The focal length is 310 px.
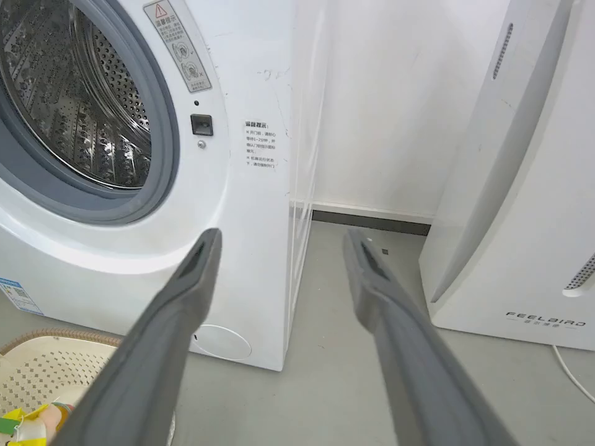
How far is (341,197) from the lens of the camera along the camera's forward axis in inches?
36.39

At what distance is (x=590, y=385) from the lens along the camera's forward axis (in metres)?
0.61

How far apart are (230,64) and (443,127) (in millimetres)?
657

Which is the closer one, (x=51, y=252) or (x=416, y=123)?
(x=51, y=252)

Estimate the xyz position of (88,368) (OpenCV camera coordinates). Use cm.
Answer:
(-36.7, 25.8, 50.6)

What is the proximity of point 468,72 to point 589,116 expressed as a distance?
0.36 metres

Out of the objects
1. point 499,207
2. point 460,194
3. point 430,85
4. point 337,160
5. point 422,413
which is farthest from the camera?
point 337,160

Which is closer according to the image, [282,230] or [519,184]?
[282,230]

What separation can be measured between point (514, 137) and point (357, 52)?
1.320 feet

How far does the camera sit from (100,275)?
0.48 m

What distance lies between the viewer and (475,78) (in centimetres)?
69.2

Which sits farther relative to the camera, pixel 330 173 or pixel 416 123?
pixel 330 173

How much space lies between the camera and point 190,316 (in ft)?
0.26

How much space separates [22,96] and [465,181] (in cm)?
81.5

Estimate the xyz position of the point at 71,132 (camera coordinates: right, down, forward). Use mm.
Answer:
(-485, -194, 614)

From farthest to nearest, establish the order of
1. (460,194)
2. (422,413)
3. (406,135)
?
(406,135), (460,194), (422,413)

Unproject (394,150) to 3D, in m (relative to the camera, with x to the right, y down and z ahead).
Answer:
(0.253, -0.191, 0.813)

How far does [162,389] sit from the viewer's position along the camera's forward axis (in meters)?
0.06

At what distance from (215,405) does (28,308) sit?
0.47m

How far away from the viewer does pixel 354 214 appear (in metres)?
0.94

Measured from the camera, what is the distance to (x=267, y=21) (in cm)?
23.6

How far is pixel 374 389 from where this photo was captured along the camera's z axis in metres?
0.58

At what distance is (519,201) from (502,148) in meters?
0.08
